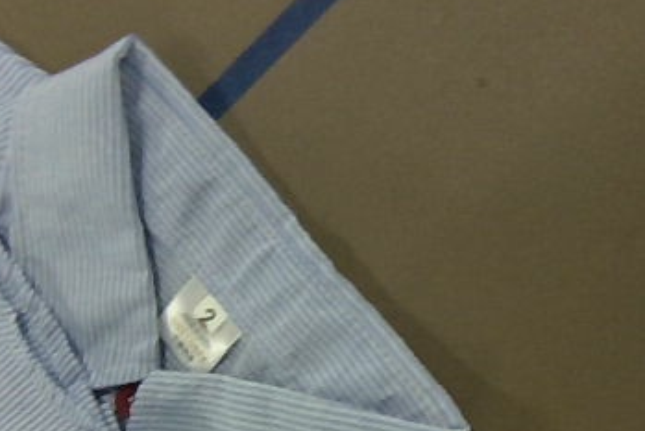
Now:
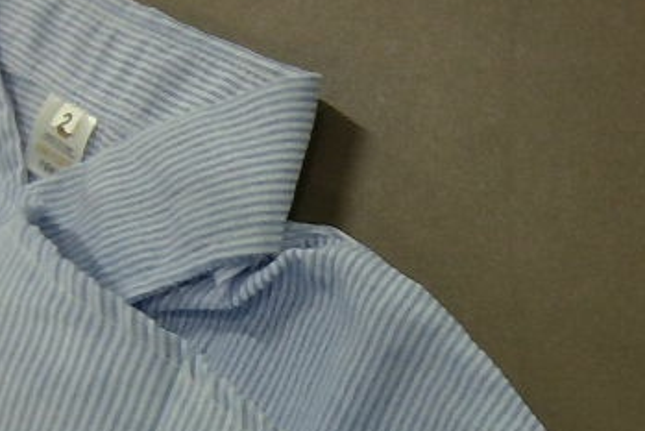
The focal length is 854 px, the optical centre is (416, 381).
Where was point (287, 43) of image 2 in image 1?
[438, 339]
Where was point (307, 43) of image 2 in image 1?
[457, 350]
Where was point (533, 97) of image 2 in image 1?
out of view
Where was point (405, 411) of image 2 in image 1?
out of view
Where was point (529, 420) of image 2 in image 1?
out of view
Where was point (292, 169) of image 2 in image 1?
out of view
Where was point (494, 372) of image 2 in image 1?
out of view
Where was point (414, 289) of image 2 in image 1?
out of view
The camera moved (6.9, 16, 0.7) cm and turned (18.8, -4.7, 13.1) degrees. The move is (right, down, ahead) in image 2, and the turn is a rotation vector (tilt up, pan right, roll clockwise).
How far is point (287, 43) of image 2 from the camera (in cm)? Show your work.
In image 1: (438, 339)
Lens distortion: small
Without the rotation = (438, 339) rotated by (-18.8, 4.7, -13.1) degrees = (533, 611)
Shift in y = 611 - 43 = 568 px
Pixels from centre = 611 - 381 = 230 px
Depth = (focal length · move down - pixels from centre · move ahead) / shift = (854 · 16 - 230 · 0.7) / 568 = (13664 - 161) / 568 = 13503 / 568 = 23.8 cm
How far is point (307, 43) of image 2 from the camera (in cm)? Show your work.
In image 1: (457, 350)
Lens distortion: small
Without the rotation = (457, 350) rotated by (-18.8, 4.7, -13.1) degrees = (556, 618)
Shift in y = 618 - 43 = 575 px
Pixels from centre = 618 - 381 = 237 px
Depth = (focal length · move down - pixels from centre · move ahead) / shift = (854 · 16 - 237 · 0.7) / 575 = (13664 - 165.9) / 575 = 13498.1 / 575 = 23.5 cm
